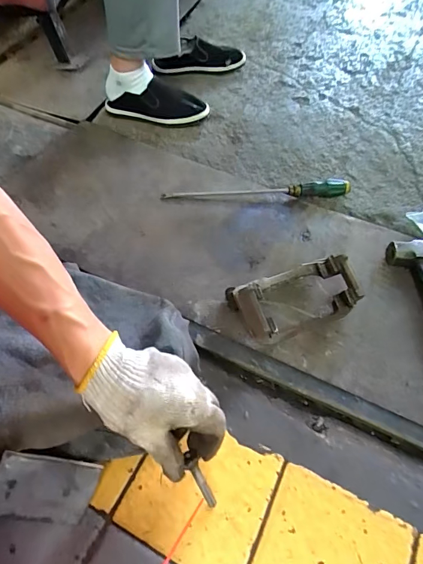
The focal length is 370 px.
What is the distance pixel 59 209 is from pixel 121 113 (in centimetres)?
35.3

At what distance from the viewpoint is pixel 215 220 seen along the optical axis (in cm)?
71.7

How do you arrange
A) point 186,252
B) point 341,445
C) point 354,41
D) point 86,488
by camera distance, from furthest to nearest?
1. point 354,41
2. point 186,252
3. point 341,445
4. point 86,488

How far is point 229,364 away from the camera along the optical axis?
56.7 cm

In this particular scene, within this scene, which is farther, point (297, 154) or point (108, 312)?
point (297, 154)

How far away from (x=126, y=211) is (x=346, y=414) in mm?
531

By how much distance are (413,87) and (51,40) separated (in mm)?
987

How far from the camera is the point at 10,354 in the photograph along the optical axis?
403mm

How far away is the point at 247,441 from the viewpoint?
46.0 centimetres

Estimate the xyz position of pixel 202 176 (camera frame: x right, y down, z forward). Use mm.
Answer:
(-20, -232, 805)

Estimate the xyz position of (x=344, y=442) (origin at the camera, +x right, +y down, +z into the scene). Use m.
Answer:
(0.171, 0.208, 0.475)

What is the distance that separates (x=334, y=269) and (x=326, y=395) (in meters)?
0.188

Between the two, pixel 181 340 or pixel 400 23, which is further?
pixel 400 23

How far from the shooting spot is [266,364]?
0.550m

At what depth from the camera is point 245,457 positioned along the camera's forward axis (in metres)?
0.448

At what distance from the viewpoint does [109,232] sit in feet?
2.283

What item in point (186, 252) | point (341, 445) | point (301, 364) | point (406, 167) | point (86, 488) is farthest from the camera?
point (406, 167)

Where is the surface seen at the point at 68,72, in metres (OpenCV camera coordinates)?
(-0.406, -0.594, 1.040)

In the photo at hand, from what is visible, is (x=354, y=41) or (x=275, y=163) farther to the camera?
(x=354, y=41)

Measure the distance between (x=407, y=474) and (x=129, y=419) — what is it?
35.5 cm

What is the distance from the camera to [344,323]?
586 mm

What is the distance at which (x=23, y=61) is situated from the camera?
1.060 metres

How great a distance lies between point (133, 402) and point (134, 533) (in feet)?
0.579
